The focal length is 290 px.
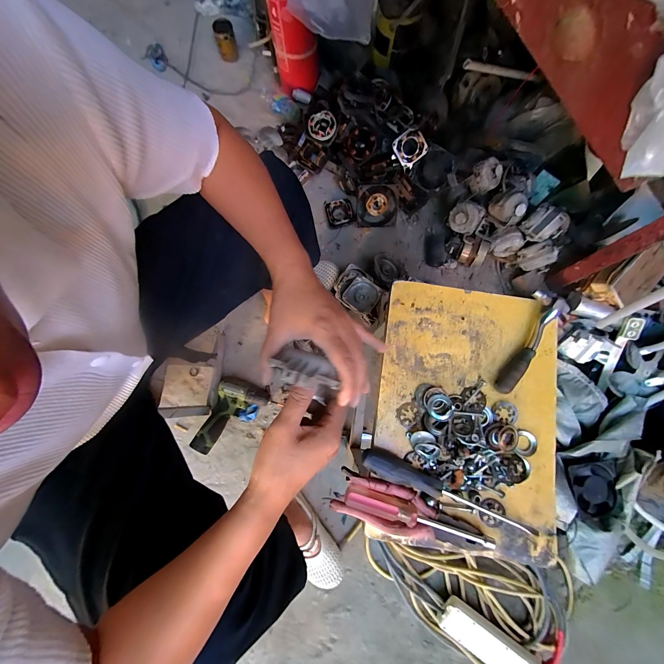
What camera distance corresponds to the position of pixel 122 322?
295 mm

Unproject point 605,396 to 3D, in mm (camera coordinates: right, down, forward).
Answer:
(686, 161, 721)

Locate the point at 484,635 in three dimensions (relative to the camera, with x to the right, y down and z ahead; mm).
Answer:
(348, 692, 655)

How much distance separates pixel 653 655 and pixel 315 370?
1.223 meters

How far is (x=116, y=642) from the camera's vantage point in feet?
0.773

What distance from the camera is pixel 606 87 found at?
0.955 ft

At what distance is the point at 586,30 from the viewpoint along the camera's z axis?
28.3cm

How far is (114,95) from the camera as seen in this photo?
191mm

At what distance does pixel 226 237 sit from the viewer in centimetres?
41.5

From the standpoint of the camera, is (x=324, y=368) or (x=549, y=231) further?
(x=549, y=231)

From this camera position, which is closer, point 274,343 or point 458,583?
point 274,343

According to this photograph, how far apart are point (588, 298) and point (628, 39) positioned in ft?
2.054

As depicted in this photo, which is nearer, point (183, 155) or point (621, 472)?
point (183, 155)

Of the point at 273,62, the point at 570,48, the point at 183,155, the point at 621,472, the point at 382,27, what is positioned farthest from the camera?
the point at 273,62

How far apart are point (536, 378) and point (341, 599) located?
2.423 ft

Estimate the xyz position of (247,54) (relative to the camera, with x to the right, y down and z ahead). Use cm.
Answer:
(-29.1, -95.1, 98.5)

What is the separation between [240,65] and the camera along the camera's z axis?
100.2cm

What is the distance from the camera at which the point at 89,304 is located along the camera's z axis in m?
0.242

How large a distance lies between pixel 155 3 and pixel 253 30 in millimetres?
394

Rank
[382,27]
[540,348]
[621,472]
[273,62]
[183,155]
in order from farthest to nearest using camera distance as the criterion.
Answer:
[273,62]
[382,27]
[621,472]
[540,348]
[183,155]

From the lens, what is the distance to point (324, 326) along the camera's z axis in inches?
11.34

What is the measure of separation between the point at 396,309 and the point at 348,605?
0.786 meters

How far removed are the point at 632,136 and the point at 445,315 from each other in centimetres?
23.3
